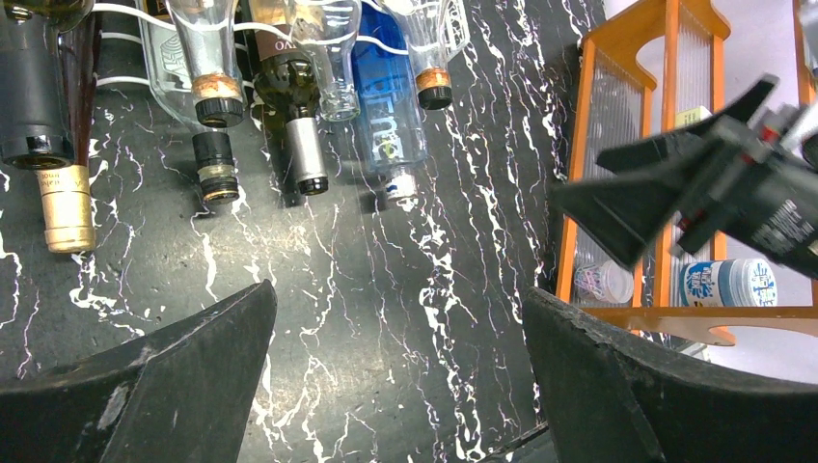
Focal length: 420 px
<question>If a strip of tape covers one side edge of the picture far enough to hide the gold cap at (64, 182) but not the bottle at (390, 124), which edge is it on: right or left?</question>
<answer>left</answer>
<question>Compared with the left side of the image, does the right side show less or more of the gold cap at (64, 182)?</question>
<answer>less</answer>
